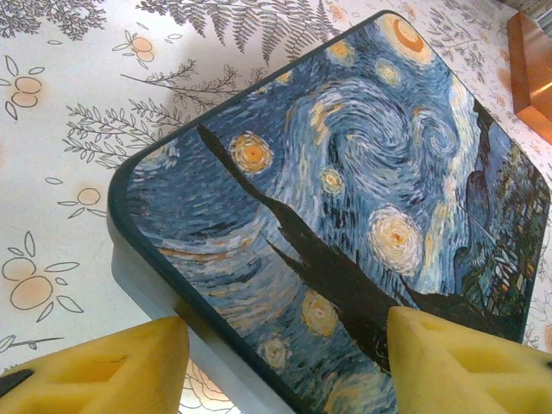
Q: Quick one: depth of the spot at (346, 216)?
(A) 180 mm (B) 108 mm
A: (B) 108 mm
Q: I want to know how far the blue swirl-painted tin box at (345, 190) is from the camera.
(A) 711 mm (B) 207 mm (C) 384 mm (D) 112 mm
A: (D) 112 mm
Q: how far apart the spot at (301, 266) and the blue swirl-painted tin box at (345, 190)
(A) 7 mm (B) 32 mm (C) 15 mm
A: (B) 32 mm
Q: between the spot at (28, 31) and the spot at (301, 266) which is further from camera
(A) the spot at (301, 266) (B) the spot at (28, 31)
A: (B) the spot at (28, 31)
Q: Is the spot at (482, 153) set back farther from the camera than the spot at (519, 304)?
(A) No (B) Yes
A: (B) Yes
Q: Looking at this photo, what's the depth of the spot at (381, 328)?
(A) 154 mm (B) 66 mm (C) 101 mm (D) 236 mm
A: (C) 101 mm
